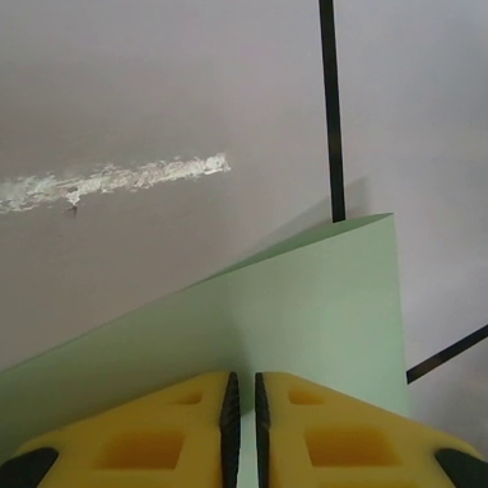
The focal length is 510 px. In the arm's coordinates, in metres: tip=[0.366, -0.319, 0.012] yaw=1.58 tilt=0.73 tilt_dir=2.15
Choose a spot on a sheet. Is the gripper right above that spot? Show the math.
Sheet: pixel (324, 292)
Where the gripper would land: (240, 390)
Gap right in the picture ≈ 0.020 m
Gap up in the picture ≈ 0.017 m
Picture right, in the arm's axes = (cos(yaw), sin(yaw)) = (cos(1.58), sin(1.58)) = (-0.009, 1.000)
Picture up, in the arm's axes = (-sin(yaw), cos(yaw)) = (-1.000, -0.009)
Move = gap right * picture right + gap up * picture up = 0.020 * (-0.009, 1.000) + 0.017 * (-1.000, -0.009) = (-0.017, 0.020) m
Goal = tip + move = (0.366, -0.319) + (-0.017, 0.020) = (0.349, -0.299) m
Distance to move = sqrt((-0.017)^2 + 0.020^2) = 0.026 m
Lined up (within 0.02 m)? 0.026 >= 0.02, so no
